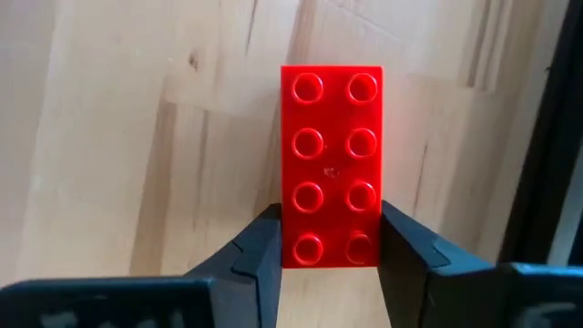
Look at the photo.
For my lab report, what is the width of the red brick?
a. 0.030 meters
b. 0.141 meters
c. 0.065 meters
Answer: a.
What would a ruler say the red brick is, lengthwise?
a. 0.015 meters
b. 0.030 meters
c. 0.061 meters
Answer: c.
